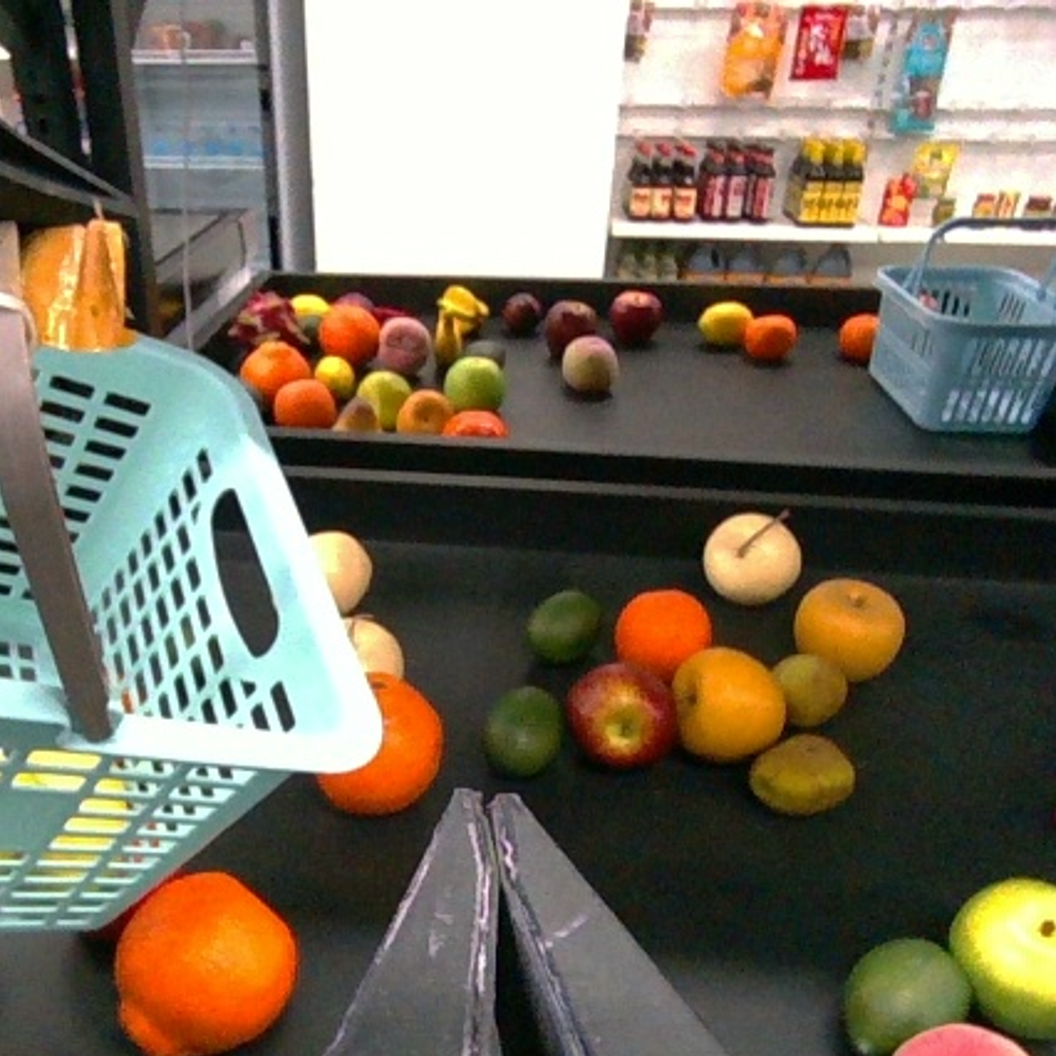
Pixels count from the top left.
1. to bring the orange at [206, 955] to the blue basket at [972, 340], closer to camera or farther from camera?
farther
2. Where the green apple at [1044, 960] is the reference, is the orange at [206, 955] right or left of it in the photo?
left
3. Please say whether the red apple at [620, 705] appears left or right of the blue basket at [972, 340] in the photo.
left
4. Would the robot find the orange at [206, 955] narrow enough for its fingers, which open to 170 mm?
yes
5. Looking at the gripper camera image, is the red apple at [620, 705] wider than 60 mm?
yes
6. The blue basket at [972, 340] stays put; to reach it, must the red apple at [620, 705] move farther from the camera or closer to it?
farther
